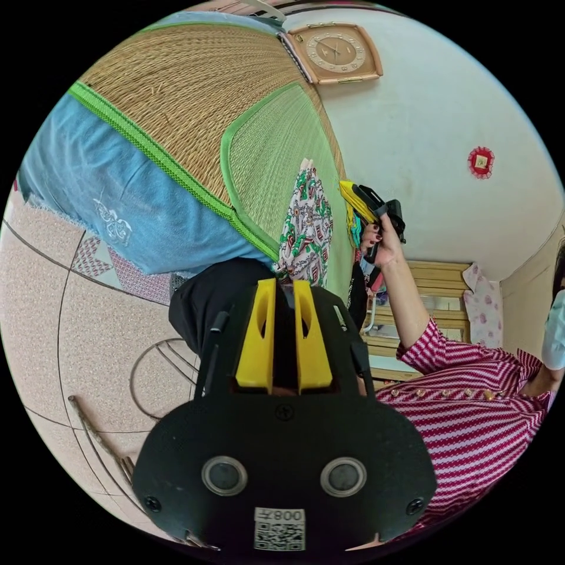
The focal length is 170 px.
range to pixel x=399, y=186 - 1.070 meters
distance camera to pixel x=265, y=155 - 0.265 meters
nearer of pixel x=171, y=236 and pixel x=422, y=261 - Pixel x=171, y=236
